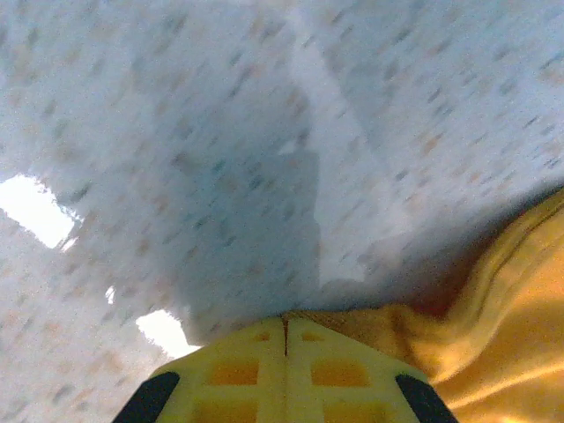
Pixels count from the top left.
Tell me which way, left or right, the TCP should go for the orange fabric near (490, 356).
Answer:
right
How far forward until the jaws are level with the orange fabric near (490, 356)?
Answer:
0.006 meters
